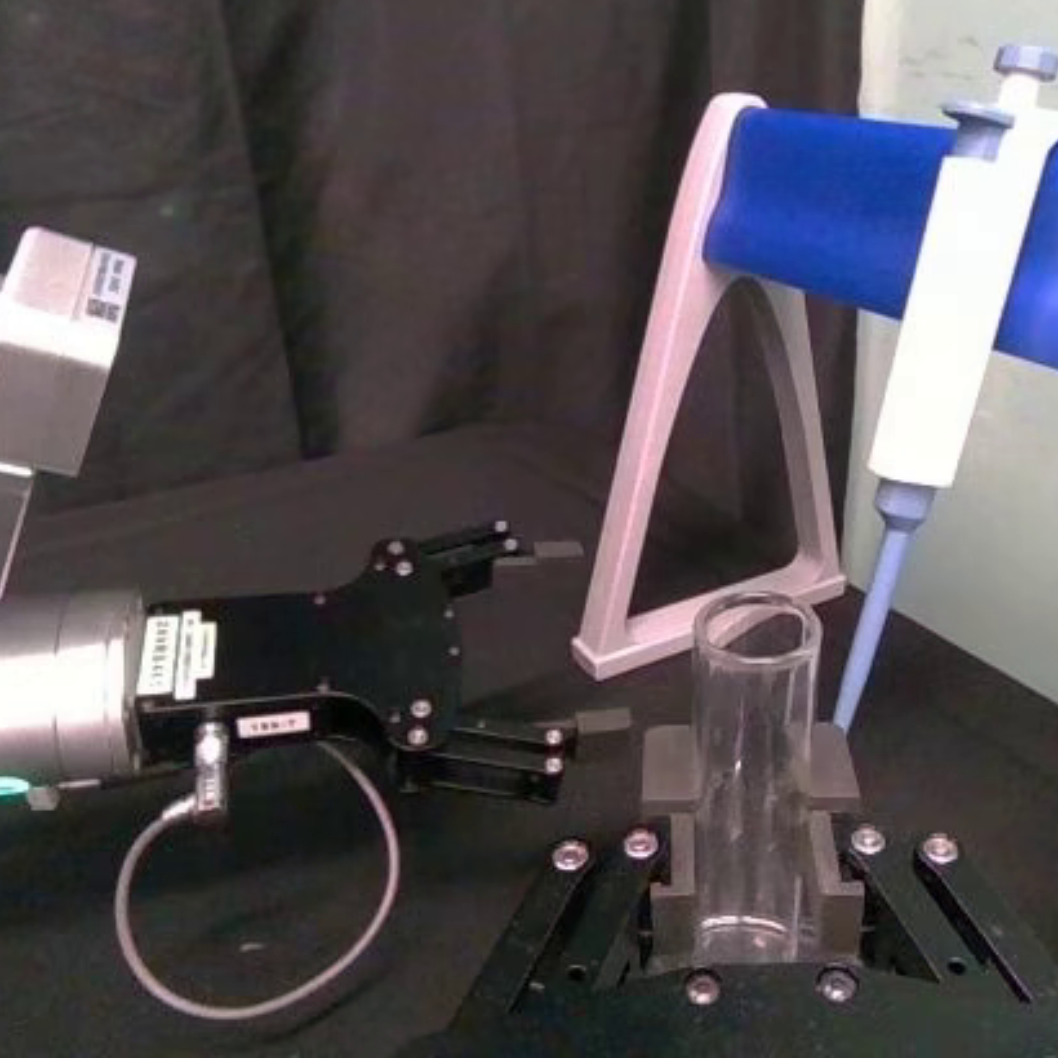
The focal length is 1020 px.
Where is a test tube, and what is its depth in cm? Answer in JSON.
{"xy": [752, 723], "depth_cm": 13.8}
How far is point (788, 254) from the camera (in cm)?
41.1
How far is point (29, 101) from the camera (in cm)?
57.1
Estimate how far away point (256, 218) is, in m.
0.664
